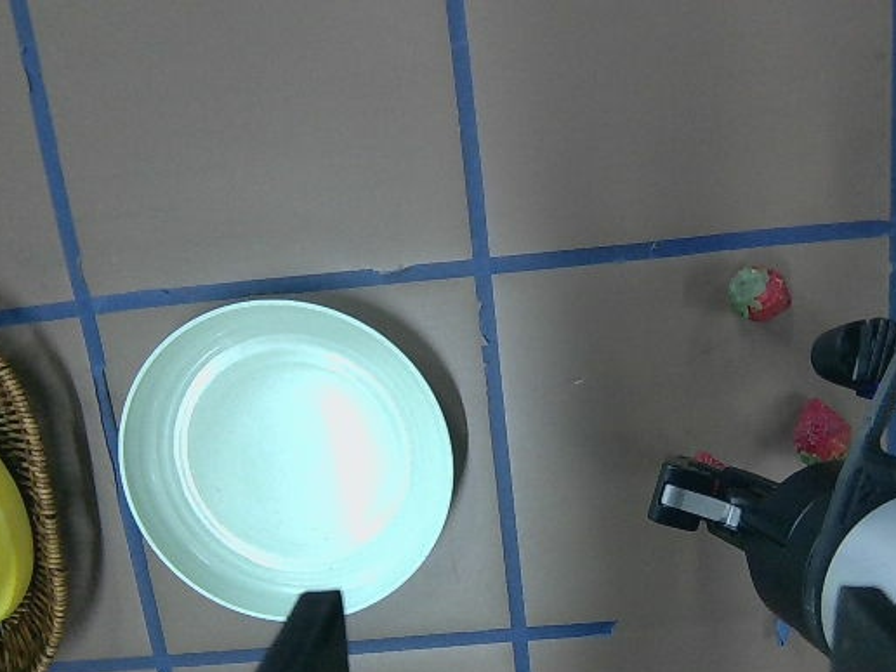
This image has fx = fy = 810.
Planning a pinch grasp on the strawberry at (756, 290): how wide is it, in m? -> 0.031 m.
